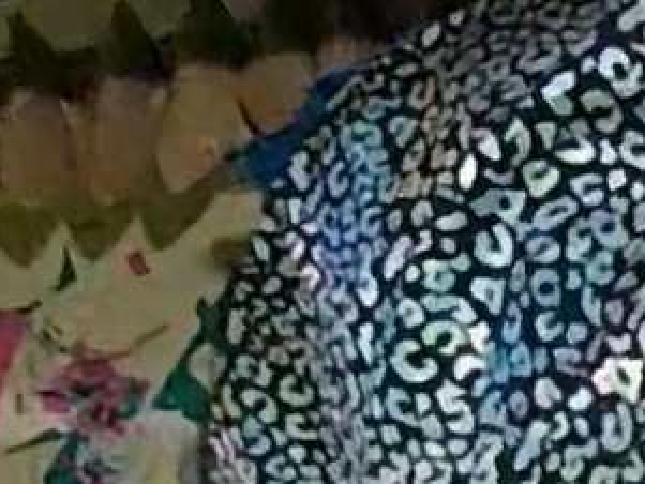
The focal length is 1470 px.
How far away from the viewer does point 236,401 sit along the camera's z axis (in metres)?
1.363

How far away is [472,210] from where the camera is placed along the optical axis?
1.023 meters

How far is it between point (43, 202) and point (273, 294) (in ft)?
1.526

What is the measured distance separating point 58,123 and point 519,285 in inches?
28.73

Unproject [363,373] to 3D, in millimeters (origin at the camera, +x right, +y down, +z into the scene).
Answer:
(30, 97, 1100)

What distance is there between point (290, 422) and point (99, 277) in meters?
0.468

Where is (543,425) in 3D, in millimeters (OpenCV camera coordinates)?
(140, 116, 934)

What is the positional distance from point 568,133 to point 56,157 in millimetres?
760

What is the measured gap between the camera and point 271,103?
4.928 ft

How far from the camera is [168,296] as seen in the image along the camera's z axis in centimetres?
170.4

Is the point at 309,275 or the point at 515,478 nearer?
the point at 515,478

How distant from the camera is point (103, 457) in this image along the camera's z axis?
1.579 meters

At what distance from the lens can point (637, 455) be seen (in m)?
0.828

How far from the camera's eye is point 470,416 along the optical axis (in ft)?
3.338

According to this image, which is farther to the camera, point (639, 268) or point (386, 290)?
point (386, 290)

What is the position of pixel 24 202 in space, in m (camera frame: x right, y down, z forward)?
(-0.327, -0.045, 1.666)

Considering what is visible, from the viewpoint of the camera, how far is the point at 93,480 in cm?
157.2

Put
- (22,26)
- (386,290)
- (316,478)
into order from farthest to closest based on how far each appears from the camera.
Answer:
(22,26) → (316,478) → (386,290)

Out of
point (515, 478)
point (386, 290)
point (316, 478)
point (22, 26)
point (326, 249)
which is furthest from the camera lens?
point (22, 26)

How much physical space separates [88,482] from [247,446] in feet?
0.894

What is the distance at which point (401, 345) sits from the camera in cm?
105.6

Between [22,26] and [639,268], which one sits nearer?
[639,268]

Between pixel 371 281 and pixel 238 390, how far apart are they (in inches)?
12.24
